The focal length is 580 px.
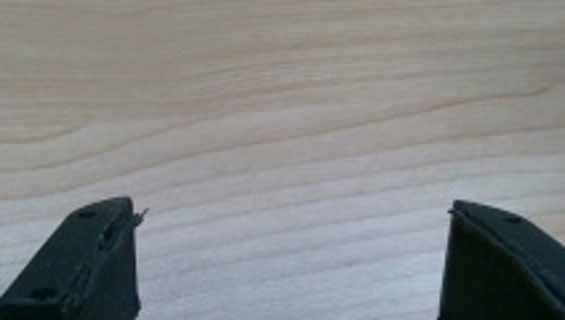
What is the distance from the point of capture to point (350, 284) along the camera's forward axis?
14.8 centimetres

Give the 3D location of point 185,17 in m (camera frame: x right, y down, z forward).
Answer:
(-0.034, -0.048, 0.199)

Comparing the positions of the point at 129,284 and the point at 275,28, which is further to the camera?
the point at 275,28

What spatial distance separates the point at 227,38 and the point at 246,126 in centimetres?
3.9

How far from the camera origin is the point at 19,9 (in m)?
0.186

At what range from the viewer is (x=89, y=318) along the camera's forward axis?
0.070 m

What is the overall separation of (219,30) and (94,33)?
4.1 cm

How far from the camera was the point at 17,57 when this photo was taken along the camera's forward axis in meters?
0.173

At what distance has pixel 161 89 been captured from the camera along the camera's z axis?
0.579ft

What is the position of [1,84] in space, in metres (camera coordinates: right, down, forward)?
(-0.083, -0.022, 0.165)

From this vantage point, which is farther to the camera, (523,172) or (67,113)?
(523,172)

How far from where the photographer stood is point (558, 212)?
177 millimetres

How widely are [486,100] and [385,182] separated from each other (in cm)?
5.6

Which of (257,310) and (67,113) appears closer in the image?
(257,310)

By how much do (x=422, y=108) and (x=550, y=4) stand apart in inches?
3.64

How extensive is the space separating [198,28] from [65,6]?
0.045 meters

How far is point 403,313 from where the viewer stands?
0.145m

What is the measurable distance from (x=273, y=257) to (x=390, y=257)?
0.104 ft

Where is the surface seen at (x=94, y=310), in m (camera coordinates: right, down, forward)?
(-0.025, 0.020, 0.073)

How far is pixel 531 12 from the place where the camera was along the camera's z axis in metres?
0.239

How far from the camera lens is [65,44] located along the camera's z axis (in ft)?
0.593

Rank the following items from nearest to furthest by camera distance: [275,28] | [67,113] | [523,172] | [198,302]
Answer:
[198,302]
[67,113]
[523,172]
[275,28]

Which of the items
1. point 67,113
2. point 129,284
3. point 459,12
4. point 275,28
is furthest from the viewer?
point 459,12
